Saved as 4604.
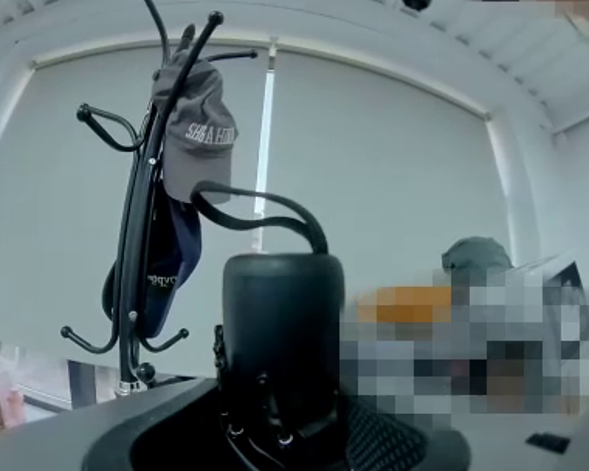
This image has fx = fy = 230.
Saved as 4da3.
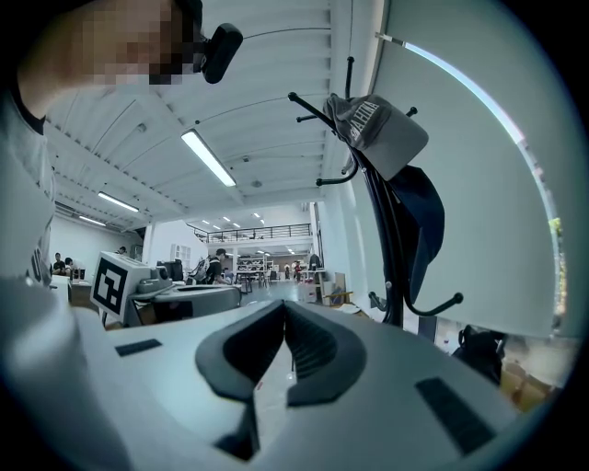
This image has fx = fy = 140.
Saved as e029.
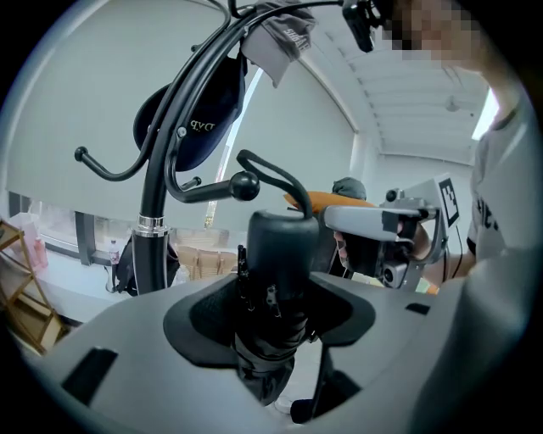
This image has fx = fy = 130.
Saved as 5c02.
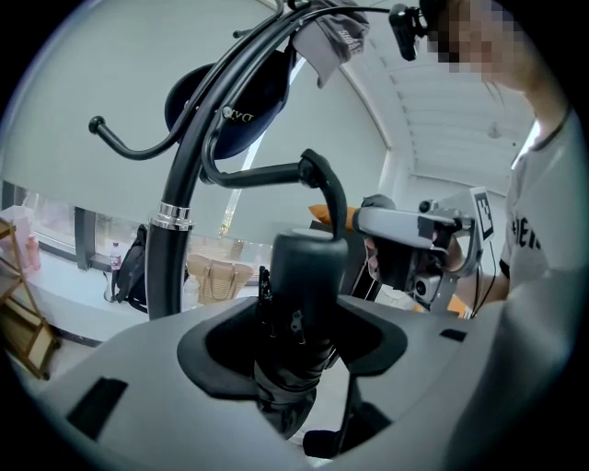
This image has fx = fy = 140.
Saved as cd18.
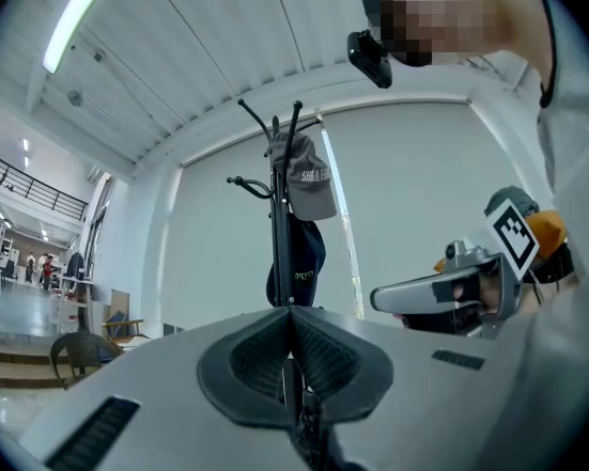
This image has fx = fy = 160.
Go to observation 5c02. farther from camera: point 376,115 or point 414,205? Point 414,205
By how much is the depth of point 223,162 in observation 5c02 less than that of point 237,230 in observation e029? 0.253 m
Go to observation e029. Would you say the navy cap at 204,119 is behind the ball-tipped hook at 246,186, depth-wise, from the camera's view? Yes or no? Yes
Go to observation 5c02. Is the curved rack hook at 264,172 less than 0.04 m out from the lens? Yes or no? No
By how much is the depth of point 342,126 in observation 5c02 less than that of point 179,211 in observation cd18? 0.443 m
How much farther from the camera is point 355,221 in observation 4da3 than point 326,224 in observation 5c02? 1.051 m
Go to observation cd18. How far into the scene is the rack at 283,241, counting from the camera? About 0.389 m
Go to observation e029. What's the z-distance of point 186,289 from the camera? About 0.071 m
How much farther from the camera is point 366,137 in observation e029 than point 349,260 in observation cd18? 0.662 m
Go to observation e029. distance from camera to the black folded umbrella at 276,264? About 0.088 m
